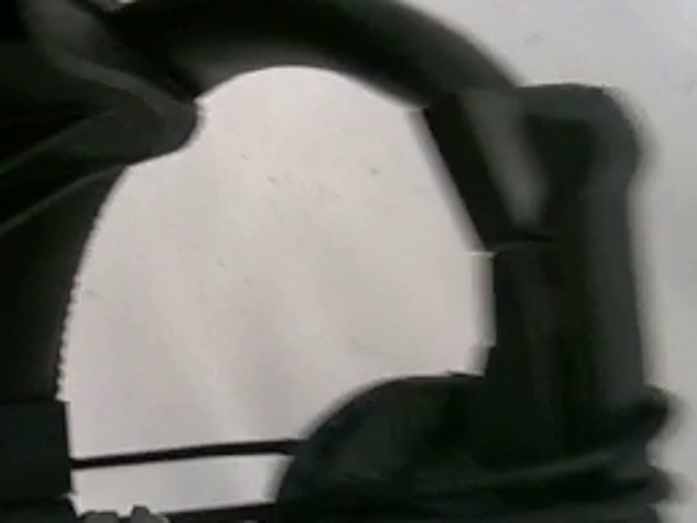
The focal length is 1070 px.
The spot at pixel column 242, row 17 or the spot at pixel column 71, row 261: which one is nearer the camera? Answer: spot at pixel column 242, row 17
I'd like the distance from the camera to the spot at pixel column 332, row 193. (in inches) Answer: 17.8
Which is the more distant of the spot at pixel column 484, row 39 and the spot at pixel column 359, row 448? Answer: spot at pixel column 484, row 39
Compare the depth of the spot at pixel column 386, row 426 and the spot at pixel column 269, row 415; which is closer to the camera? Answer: spot at pixel column 386, row 426
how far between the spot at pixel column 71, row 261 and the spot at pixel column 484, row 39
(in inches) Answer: 10.3
